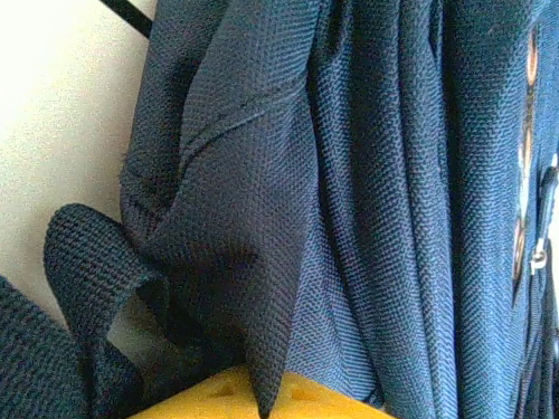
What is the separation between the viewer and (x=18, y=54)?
0.073 meters

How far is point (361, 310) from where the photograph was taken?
0.104m

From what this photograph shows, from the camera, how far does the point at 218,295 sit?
0.083 metres

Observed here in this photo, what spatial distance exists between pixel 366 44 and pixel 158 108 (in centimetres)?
4.4

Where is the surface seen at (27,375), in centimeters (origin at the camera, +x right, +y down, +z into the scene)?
(-3.3, 2.2, 5.5)

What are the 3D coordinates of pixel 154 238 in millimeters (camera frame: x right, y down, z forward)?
(-24, 6, 84)

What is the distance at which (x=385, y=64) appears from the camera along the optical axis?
0.092m

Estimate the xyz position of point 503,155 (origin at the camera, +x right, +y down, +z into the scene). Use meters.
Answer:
(0.052, -0.012, 0.105)

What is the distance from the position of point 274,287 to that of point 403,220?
3.6cm

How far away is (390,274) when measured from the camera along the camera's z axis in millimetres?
99

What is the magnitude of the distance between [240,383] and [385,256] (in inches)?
1.65

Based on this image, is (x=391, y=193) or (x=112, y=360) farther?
(x=391, y=193)

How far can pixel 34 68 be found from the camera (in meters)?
0.075

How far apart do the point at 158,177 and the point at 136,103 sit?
1.6 centimetres

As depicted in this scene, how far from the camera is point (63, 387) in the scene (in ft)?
0.194

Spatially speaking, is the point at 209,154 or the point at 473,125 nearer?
the point at 209,154

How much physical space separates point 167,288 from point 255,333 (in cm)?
2.1

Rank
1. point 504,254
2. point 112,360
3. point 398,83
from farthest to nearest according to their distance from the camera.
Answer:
1. point 504,254
2. point 398,83
3. point 112,360

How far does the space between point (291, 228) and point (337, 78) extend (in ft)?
0.112

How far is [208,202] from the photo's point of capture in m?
0.079

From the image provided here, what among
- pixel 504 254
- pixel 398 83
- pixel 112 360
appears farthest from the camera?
pixel 504 254

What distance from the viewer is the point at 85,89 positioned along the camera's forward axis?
0.274 feet
